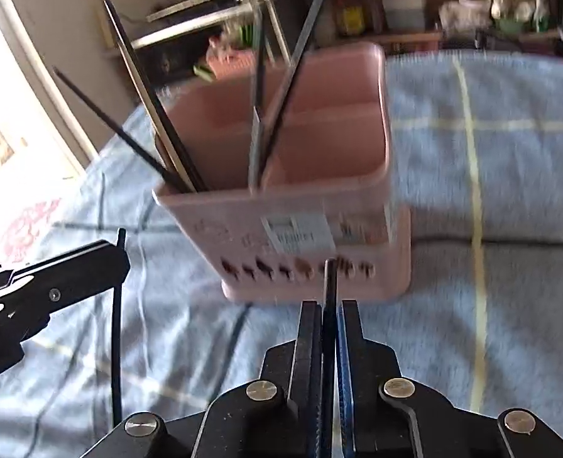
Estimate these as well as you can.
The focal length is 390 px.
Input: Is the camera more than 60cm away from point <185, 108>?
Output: nope
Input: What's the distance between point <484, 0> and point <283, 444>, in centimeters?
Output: 156.0cm
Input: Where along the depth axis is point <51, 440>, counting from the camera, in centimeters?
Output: 25.9cm
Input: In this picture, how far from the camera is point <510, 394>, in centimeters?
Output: 18.2cm
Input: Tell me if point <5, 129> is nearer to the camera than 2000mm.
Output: nope
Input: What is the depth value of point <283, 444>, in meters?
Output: 0.070m
